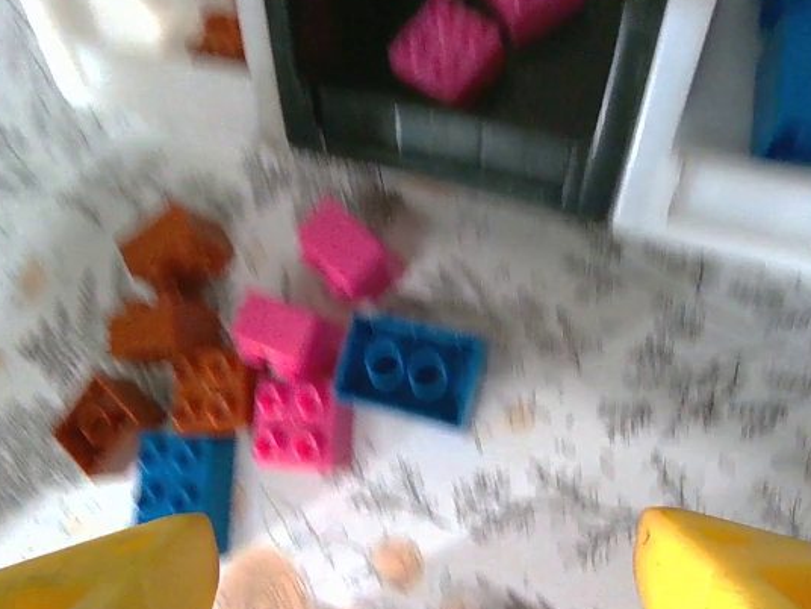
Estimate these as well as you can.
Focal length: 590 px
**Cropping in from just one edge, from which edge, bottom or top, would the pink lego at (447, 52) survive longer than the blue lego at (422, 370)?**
bottom

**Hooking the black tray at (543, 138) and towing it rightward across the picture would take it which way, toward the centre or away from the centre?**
away from the centre

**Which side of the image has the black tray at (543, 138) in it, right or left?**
right

